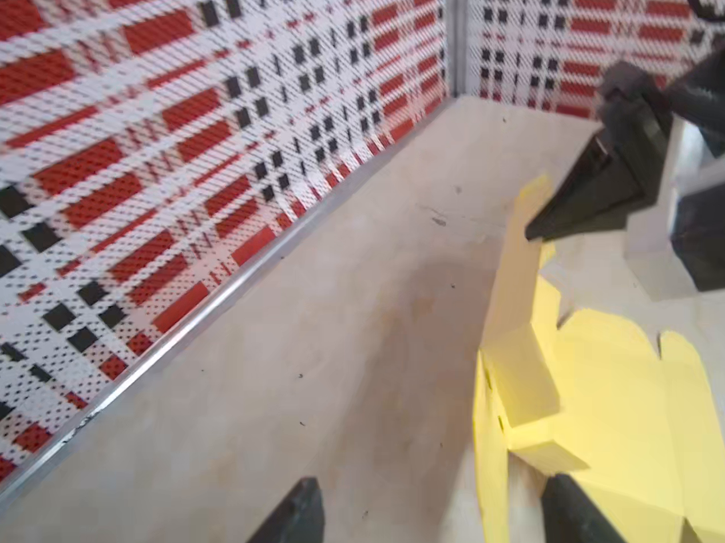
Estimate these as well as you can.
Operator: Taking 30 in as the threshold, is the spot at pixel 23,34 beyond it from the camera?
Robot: No
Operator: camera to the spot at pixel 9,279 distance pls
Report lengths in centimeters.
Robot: 37.7 cm or so.
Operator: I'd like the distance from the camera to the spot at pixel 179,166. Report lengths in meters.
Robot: About 0.460 m.
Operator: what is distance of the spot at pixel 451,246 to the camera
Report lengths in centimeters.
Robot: Somewhere near 48.8 cm.
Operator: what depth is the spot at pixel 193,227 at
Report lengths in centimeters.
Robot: Looks like 49.9 cm.
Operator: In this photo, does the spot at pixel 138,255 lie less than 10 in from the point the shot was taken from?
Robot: No
